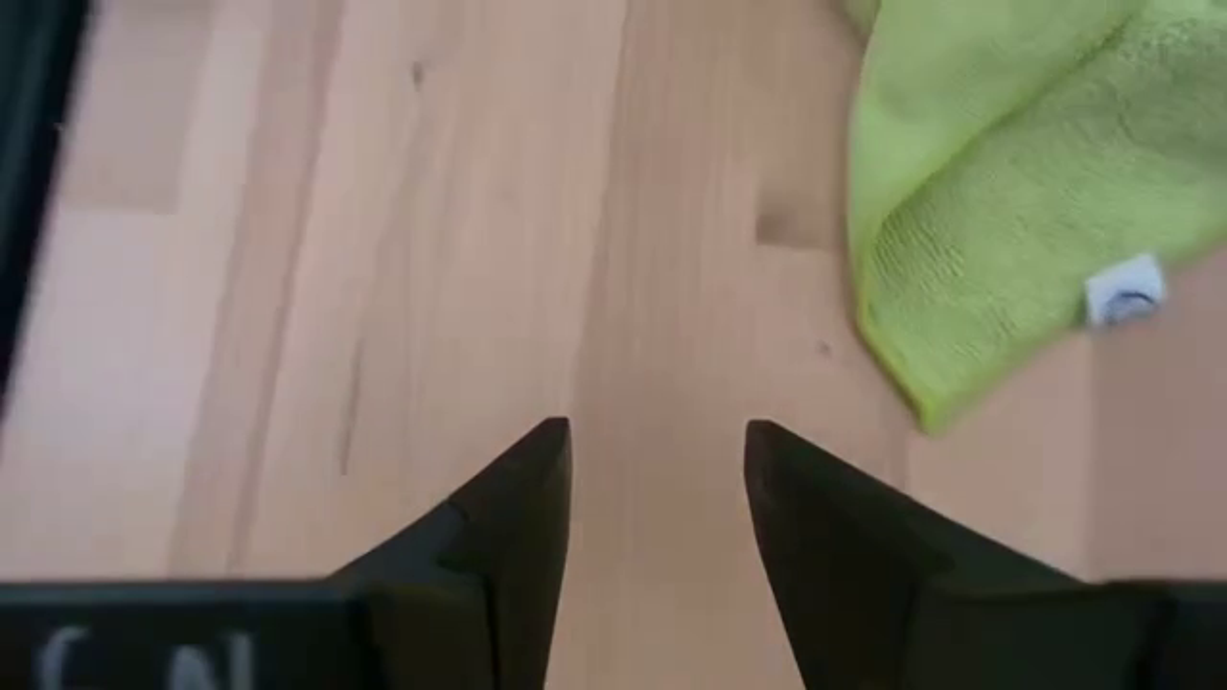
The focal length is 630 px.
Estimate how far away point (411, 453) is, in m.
0.186
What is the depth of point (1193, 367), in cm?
16.8
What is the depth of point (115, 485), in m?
0.194
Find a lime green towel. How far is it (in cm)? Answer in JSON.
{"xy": [1038, 165], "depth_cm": 17.6}
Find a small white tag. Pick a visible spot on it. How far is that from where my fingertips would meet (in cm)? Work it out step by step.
Where the fingertips would meet: pixel (674, 453), depth ≈ 10.9 cm
Small white tag: pixel (1126, 288), depth ≈ 16.9 cm
Ahead = object depth - fingertip depth = 16.9 - 10.9 = 6.0 cm
Right of the fingertips ≈ 13.0 cm
Down from the fingertips ≈ -3.5 cm
Straight-line distance = √(ahead² + right² + down²) = √(6.0² + 13.0² + (-3.5)²) = 14.7 cm
